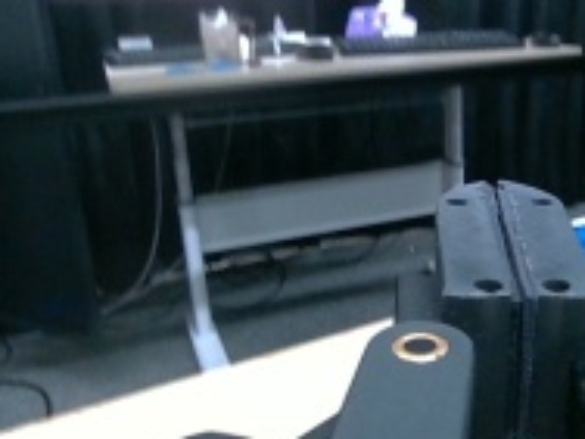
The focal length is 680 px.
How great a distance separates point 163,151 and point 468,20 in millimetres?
1082

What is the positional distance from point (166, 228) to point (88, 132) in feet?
1.13

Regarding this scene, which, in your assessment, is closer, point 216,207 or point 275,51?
point 275,51

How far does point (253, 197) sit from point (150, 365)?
0.48 meters

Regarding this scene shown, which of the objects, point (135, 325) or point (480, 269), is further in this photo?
point (135, 325)

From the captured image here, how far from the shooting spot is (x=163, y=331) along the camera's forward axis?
6.294 feet

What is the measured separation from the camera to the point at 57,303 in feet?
5.47

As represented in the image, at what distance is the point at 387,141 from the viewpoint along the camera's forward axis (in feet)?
7.35

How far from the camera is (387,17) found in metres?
1.58

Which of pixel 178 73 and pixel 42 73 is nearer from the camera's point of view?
pixel 178 73

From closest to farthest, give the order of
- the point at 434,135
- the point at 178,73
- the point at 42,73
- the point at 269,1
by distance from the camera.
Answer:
the point at 178,73 < the point at 42,73 < the point at 269,1 < the point at 434,135

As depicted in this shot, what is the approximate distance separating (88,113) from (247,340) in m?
0.92

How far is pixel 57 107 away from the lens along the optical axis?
103.1 cm

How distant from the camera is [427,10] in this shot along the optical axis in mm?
1804

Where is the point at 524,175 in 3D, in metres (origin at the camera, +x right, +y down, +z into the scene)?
(0.893, -0.168, 2.497)

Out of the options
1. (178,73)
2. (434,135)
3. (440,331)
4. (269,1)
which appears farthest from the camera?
(434,135)

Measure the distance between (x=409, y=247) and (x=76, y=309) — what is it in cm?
108.2

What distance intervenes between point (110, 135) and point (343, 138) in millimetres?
689

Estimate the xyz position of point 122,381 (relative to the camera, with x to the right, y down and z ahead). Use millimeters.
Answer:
(-388, 383, 1718)

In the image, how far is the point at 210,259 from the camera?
7.237ft

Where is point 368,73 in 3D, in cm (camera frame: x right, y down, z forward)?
(13.4, -25.4, 116.5)

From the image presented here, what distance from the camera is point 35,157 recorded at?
1.55 meters

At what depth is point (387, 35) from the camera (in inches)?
60.40
